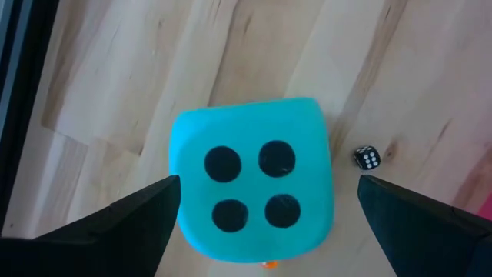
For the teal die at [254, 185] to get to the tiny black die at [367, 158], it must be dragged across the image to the right.
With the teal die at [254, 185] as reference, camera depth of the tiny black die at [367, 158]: farther.
